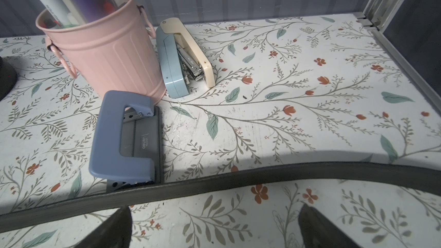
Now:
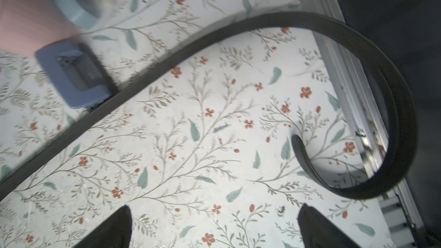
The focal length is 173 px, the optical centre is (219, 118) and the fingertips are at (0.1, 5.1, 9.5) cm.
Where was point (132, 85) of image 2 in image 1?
[187, 180]
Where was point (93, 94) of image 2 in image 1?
[132, 167]
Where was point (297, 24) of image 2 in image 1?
out of view
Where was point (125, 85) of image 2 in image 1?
[176, 176]
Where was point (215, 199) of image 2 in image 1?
out of view
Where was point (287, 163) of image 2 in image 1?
out of view
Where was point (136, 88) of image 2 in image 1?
[193, 187]
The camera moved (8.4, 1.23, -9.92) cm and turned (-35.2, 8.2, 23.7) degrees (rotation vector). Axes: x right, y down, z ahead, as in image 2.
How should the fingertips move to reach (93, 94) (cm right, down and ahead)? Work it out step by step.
Same point in image 1: (132, 167)
Lens distortion: small, but non-square pixels can throw off triangulation
Depth by eye ≈ 25.1 cm
Right of the camera ≈ -18.1 cm
Down from the camera ≈ -3.2 cm
Offset = (right, down, depth) - fingertips = (-18.1, -3.2, 25.1) - (0.1, 5.1, 9.5) = (-18.2, -8.3, 15.6) cm
Between the fingers? no
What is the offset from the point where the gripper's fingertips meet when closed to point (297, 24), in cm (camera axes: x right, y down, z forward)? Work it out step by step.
Same point in image 1: out of view, so can't triangulate
Depth by eye ≈ 25.3 cm
Right of the camera ≈ 11.5 cm
Down from the camera ≈ -12.8 cm
Offset = (right, down, depth) - fingertips = (11.5, -12.8, 25.3) - (0.1, 5.1, 9.5) = (11.4, -17.9, 15.8) cm
Between the fingers? no
